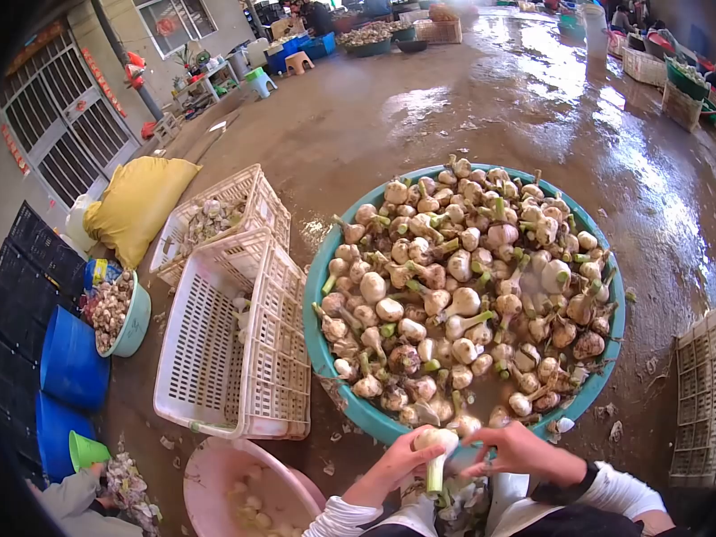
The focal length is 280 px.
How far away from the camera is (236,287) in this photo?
36.22 inches

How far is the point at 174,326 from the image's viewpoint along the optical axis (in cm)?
67.4

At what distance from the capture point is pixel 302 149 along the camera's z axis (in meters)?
1.499

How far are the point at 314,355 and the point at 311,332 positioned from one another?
2.01 inches

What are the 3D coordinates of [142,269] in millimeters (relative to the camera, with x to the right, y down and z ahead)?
(-1532, 24, 1503)

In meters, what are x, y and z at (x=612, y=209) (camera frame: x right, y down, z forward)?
(0.948, -0.213, 0.677)

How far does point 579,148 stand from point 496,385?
119.8cm

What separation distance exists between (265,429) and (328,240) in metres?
0.486

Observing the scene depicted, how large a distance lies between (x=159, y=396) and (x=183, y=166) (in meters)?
1.871

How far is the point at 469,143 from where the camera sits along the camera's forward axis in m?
1.090

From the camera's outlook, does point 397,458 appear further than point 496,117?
No

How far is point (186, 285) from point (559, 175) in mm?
1428

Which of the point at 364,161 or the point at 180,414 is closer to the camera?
the point at 180,414

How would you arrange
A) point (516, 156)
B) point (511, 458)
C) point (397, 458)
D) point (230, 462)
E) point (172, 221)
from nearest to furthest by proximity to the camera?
point (511, 458) < point (397, 458) < point (230, 462) < point (516, 156) < point (172, 221)

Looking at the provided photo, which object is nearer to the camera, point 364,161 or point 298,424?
point 298,424

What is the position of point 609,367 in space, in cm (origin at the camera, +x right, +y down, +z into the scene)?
(46.8, 19.7, 32.8)

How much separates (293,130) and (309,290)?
1.483m

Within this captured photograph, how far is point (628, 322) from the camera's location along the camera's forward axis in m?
0.488

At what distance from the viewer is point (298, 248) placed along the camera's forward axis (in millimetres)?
1056

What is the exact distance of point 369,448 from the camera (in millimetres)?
599

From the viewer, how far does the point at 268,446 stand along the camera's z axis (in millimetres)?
653

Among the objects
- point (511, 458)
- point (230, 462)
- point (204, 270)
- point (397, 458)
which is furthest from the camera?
point (204, 270)

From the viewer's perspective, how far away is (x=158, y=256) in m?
0.928
